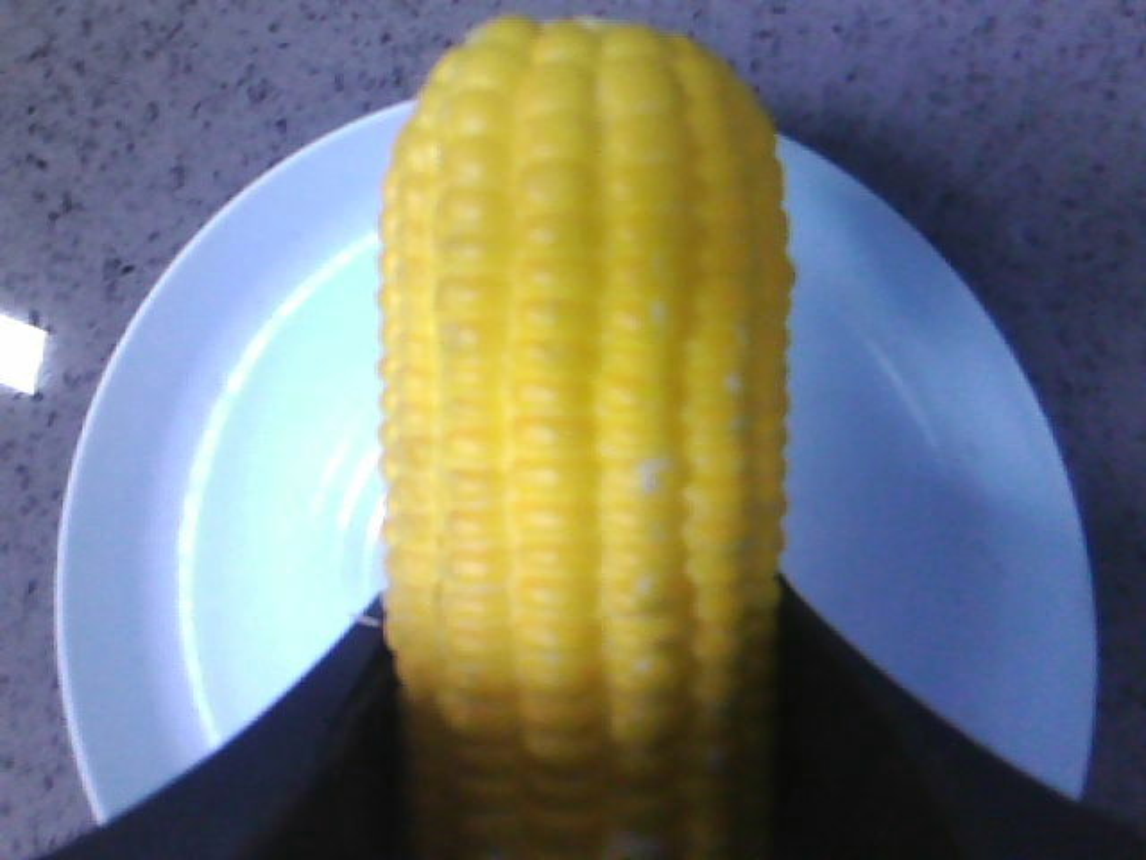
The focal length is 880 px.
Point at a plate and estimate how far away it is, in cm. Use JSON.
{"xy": [197, 538], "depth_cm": 18.6}
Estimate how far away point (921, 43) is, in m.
0.16
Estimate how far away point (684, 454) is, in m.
0.08
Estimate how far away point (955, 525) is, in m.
0.15
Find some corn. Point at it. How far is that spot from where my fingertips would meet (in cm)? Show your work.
Where the fingertips would meet: pixel (589, 651), depth ≈ 11.7 cm
Corn: pixel (584, 448), depth ≈ 8.2 cm
Ahead = object depth - fingertip depth = 8.2 - 11.7 = -3.5 cm
Right of the fingertips ≈ -0.1 cm
Down from the fingertips ≈ -2.8 cm
Distance = √(ahead² + right² + down²) = √((-3.5)² + (-0.1)² + (-2.8)²) = 4.5 cm
